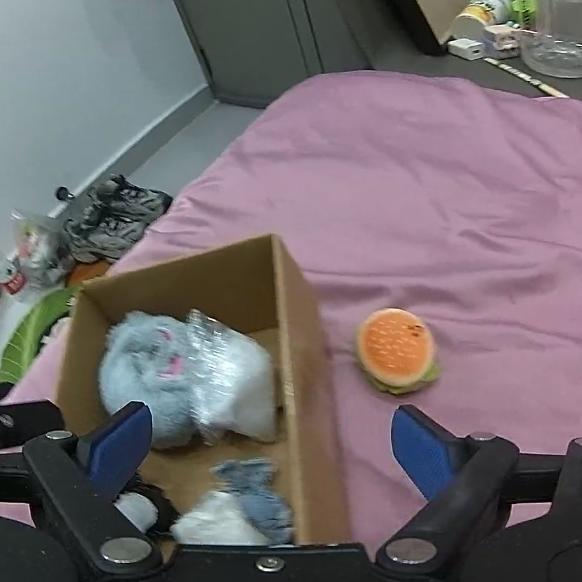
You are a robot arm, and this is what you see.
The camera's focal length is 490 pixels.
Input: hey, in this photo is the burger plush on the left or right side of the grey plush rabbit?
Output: right
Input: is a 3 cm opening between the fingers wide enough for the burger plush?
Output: No.
